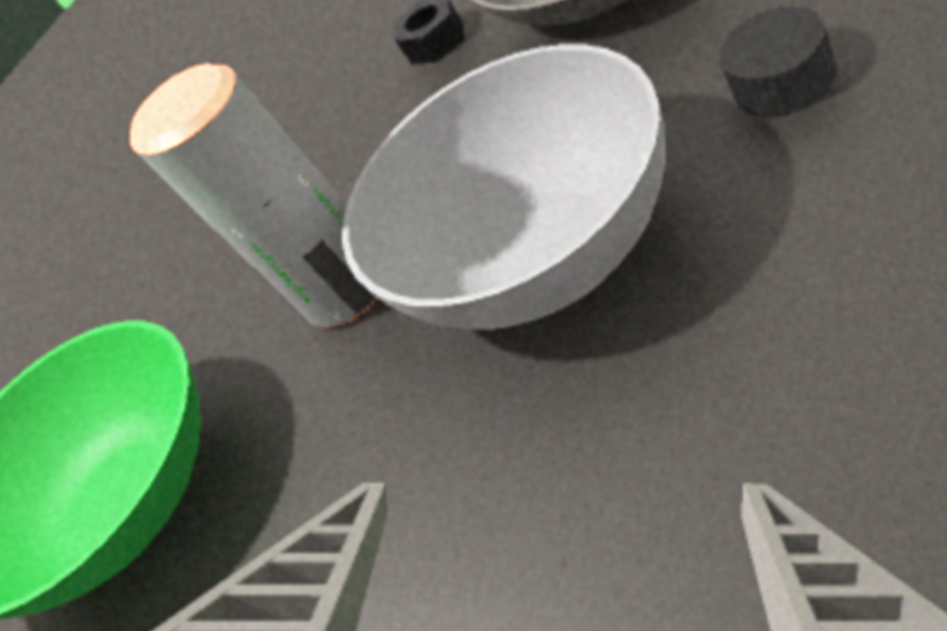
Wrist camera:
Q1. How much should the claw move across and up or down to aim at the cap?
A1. Right 3.8 inches / up 1.7 inches.

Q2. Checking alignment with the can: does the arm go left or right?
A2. Left.

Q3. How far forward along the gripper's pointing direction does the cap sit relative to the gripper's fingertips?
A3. 12.0 inches.

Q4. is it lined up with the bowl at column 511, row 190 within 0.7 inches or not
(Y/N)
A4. N.

